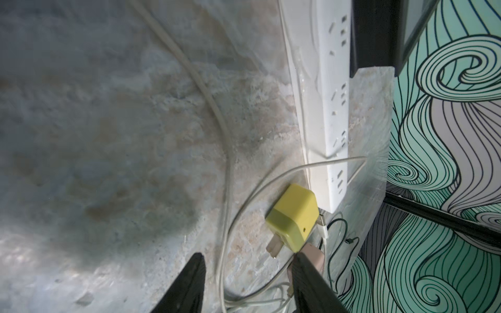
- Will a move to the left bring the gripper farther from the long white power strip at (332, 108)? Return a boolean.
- True
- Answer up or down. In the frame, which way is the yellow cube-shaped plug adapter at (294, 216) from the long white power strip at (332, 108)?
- Down.
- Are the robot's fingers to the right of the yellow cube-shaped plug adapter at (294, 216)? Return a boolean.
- False
